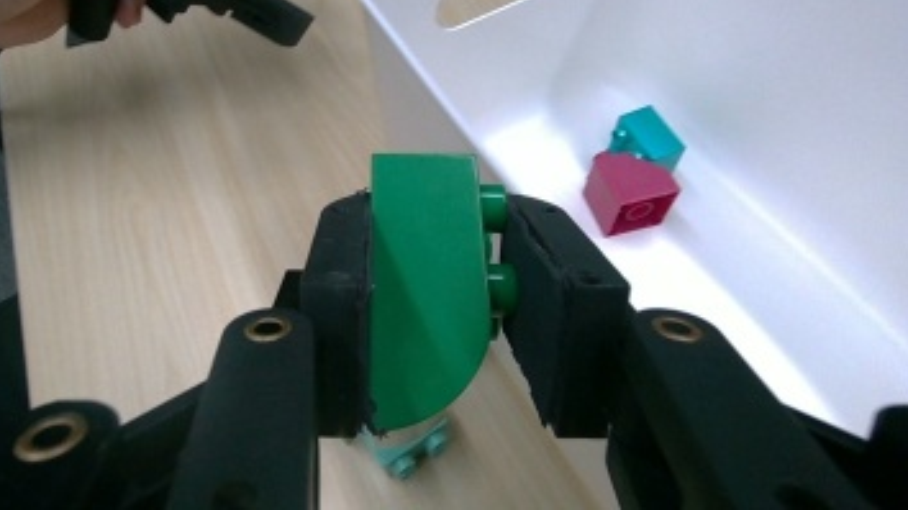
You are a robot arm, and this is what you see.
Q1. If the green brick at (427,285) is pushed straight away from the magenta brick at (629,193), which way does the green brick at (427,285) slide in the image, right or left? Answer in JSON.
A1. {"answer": "left"}

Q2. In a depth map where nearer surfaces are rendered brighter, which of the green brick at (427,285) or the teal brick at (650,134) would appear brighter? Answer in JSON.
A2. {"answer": "the green brick"}

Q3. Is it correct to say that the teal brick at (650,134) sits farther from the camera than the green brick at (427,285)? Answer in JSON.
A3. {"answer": "yes"}

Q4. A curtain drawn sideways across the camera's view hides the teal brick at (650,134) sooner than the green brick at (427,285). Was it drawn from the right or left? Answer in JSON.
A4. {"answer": "right"}

